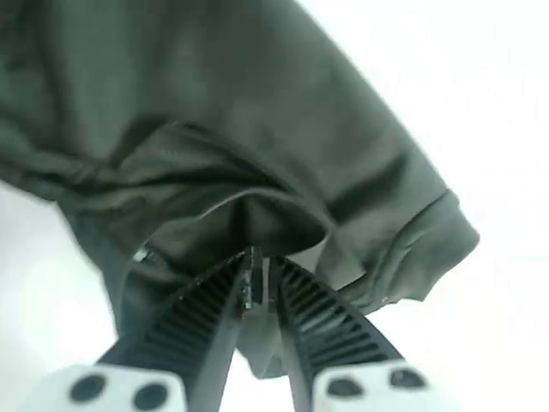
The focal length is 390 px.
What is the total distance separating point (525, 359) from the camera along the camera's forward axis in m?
0.230

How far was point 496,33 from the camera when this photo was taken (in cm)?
17.4

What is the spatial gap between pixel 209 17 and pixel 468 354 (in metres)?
0.222

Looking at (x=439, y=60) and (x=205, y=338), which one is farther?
(x=439, y=60)

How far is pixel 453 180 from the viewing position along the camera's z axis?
19.3 centimetres

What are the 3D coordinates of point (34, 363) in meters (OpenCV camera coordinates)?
(-0.131, 0.083, 0.204)

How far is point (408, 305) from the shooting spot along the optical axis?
212 millimetres

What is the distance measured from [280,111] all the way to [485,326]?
16.9 cm

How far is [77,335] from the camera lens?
0.657 feet

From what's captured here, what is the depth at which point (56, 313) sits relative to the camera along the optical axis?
0.642 ft

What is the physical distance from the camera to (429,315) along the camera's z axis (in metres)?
0.215

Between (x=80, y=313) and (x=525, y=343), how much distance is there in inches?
9.75

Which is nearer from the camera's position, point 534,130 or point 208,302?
point 208,302

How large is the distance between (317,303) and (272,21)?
112 mm

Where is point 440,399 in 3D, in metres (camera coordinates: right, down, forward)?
(0.029, 0.036, 0.072)

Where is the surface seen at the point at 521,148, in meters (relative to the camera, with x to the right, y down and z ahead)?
(0.118, -0.028, 0.192)

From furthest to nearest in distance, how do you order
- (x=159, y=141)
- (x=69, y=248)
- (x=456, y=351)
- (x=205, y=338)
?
1. (x=456, y=351)
2. (x=69, y=248)
3. (x=159, y=141)
4. (x=205, y=338)

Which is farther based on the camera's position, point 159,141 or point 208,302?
point 159,141

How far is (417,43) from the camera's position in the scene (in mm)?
172

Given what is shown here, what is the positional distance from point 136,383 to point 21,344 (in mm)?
172

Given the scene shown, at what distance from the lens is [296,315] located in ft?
0.324

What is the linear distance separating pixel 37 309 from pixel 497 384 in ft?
0.859

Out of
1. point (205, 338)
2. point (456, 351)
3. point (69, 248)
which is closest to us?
point (205, 338)
